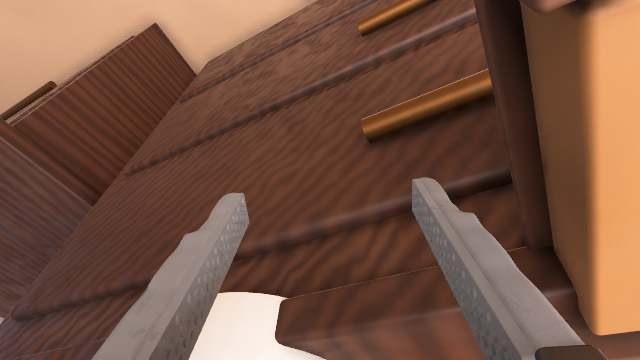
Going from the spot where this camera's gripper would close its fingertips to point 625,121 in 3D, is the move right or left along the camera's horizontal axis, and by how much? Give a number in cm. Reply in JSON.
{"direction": "right", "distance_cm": 6.6}

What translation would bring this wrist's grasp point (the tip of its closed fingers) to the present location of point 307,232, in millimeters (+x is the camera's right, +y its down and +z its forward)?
(-13, 29, 87)

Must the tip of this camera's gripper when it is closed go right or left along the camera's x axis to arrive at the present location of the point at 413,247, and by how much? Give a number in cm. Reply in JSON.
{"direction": "right", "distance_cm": 5.4}

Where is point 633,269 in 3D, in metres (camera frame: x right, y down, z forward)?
(0.103, 0.030, 0.113)

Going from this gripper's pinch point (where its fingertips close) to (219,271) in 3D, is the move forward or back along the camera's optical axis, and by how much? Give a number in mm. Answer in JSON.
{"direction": "back", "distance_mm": 41}

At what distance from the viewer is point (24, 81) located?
1.10 metres

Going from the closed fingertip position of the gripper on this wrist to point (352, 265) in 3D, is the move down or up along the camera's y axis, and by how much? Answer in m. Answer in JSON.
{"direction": "down", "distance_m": 0.046}

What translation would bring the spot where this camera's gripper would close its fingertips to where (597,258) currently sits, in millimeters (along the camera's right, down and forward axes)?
(86, 15, -57)

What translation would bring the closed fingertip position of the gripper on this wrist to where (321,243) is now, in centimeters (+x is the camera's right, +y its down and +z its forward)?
(-0.3, 3.7, 8.5)

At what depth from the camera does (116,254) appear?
369 millimetres

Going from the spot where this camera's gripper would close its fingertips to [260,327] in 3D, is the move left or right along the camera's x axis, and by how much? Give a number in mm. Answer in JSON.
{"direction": "left", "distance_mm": 40}

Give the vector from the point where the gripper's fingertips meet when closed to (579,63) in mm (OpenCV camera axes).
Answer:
(51, -35, -95)

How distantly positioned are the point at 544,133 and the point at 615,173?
29 mm

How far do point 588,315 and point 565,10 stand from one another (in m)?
0.13

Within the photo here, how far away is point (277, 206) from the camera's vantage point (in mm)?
288

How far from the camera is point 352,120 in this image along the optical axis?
0.33 meters

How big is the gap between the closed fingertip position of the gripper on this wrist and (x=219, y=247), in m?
0.06

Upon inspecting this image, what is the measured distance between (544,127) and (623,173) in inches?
1.12

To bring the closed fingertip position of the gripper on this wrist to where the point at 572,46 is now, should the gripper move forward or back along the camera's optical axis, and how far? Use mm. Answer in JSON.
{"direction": "back", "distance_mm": 95}

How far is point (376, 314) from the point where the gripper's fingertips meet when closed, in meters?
0.07
